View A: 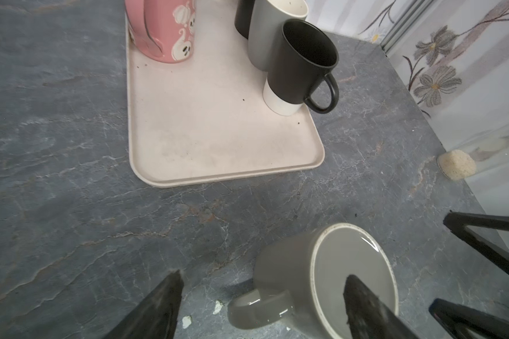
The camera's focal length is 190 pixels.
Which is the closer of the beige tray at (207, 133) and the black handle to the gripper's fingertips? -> the beige tray
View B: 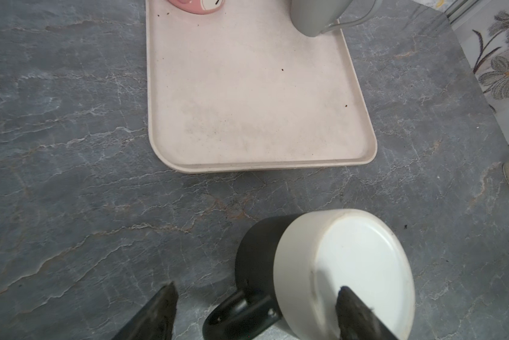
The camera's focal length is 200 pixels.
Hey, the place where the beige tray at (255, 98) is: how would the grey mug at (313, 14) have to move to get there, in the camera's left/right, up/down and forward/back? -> left by 7.6 centimetres, then down by 11.6 centimetres, then back by 3.1 centimetres
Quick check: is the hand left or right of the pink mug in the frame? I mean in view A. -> right
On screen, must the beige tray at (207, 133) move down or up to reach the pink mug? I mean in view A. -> up
